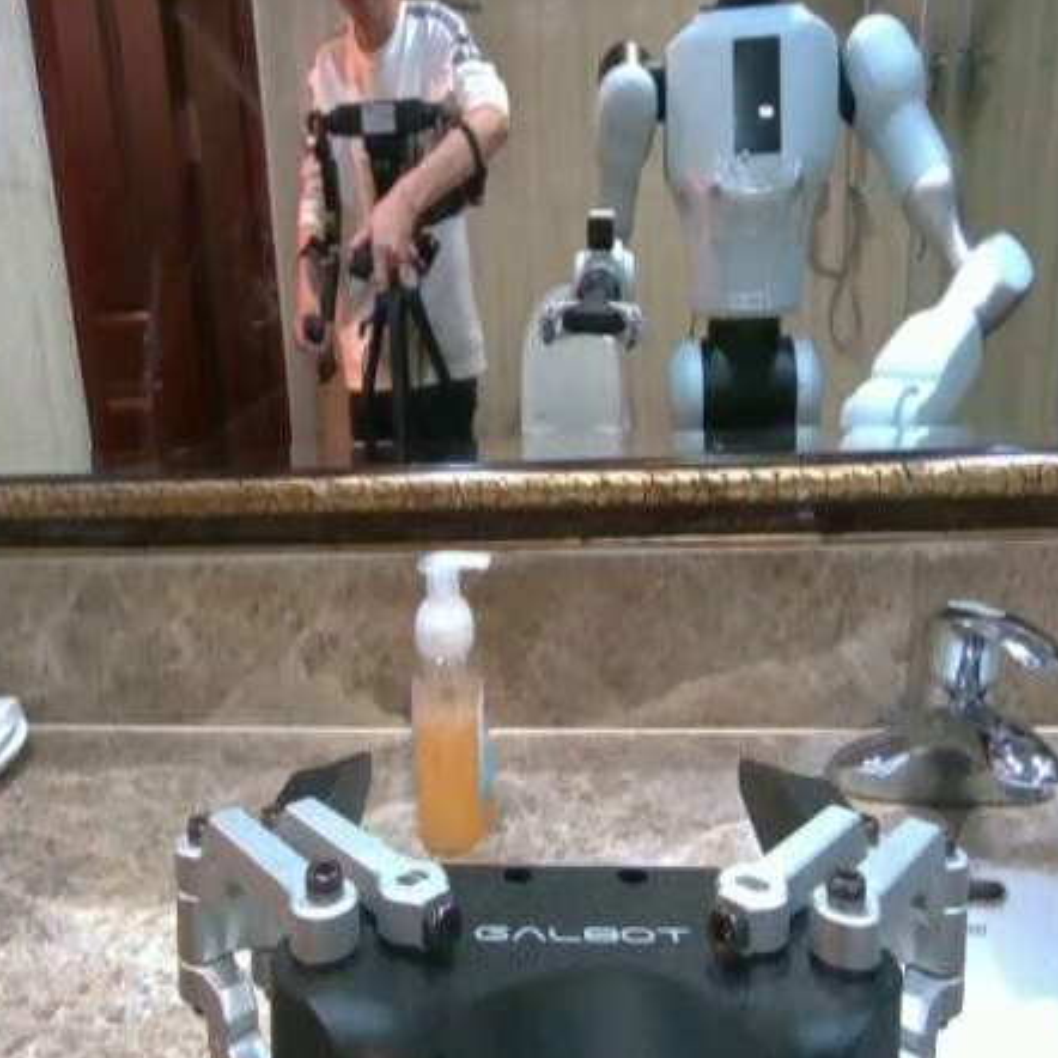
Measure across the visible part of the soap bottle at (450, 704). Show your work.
Real span: about 4.7 cm
Opposite edges: (412, 705), (482, 704)
Span in pixels = sqrt((482 - 412)^2 + (705 - 704)^2) = 70 px
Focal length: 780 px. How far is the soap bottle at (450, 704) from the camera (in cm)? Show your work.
Distance = focal length * real span / span in pixels = 780 * 4.7 / 70 = 52.4 cm
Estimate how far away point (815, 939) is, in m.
0.12
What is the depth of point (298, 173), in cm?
181.8
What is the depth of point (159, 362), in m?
1.86
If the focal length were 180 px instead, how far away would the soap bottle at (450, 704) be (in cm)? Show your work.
Distance = focal length * real span / span in pixels = 180 * 4.7 / 70 = 12.1 cm
